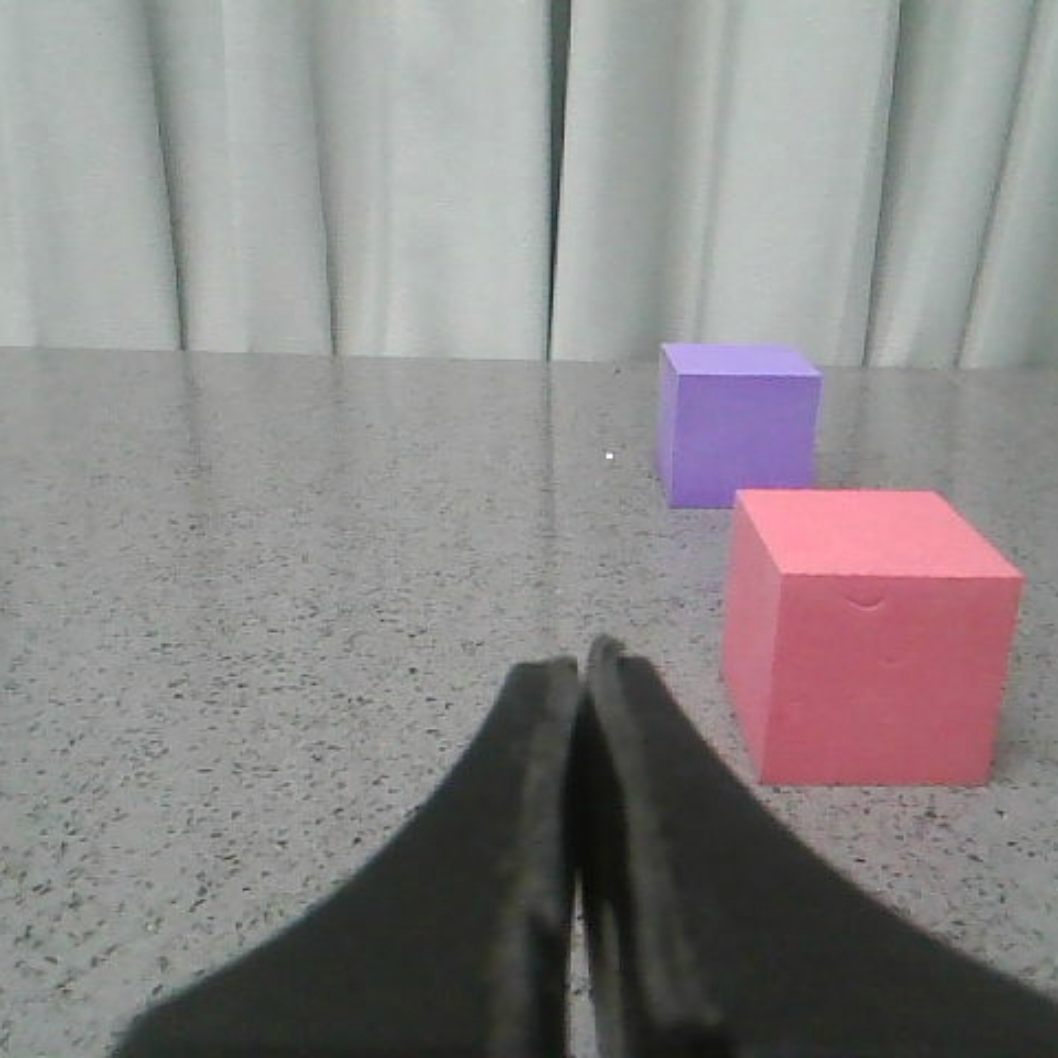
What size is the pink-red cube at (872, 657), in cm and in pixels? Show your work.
True span ≈ 8.1 cm
Edge pixels: (870, 783), (876, 492)
Span in the image = √((876 - 870)² + (783 - 492)²) = 291 px
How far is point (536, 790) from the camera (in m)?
0.089
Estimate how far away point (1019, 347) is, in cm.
73.3
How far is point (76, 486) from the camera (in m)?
0.476
